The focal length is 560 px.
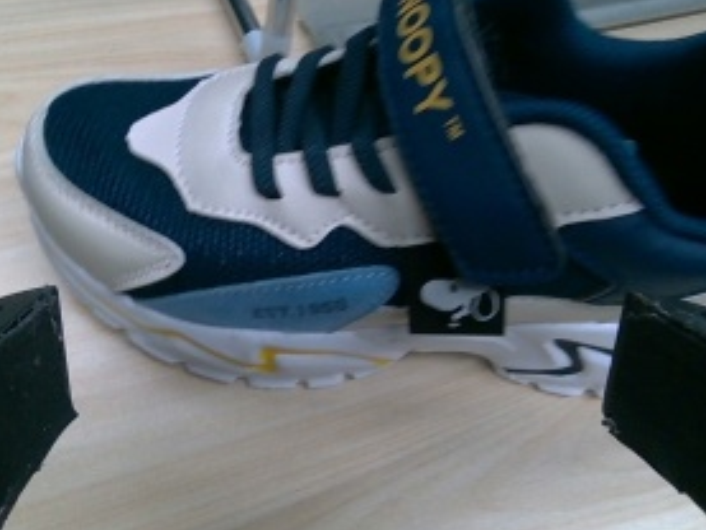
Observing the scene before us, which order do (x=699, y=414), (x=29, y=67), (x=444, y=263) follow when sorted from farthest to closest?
(x=29, y=67) → (x=444, y=263) → (x=699, y=414)

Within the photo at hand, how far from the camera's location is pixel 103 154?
0.138 m

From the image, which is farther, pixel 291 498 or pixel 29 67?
pixel 29 67

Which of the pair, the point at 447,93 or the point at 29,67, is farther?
the point at 29,67

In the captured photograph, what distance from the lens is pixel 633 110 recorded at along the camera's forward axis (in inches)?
6.16

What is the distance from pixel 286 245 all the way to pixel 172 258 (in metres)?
0.028

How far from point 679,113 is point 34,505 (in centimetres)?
19.9

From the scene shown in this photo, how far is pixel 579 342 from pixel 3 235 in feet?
0.599

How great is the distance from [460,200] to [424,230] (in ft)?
0.045

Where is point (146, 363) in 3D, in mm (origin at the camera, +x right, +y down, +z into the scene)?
(-64, 30, 164)

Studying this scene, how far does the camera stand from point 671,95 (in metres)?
0.153

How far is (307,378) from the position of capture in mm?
166

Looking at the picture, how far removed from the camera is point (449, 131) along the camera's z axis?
0.113 meters

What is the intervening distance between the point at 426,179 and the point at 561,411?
0.352 feet

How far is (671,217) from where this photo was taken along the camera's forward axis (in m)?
0.120

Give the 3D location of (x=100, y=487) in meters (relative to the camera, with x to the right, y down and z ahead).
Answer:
(-0.070, 0.062, 0.144)

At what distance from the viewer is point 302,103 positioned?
138 mm

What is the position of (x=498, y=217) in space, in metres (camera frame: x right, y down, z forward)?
(0.029, -0.009, 0.116)

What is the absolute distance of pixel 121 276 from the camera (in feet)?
0.446

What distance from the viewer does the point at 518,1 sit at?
0.453 ft

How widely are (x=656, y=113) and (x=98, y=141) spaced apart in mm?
147

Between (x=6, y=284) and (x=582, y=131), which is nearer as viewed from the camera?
(x=582, y=131)

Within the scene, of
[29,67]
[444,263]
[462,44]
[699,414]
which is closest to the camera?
[699,414]
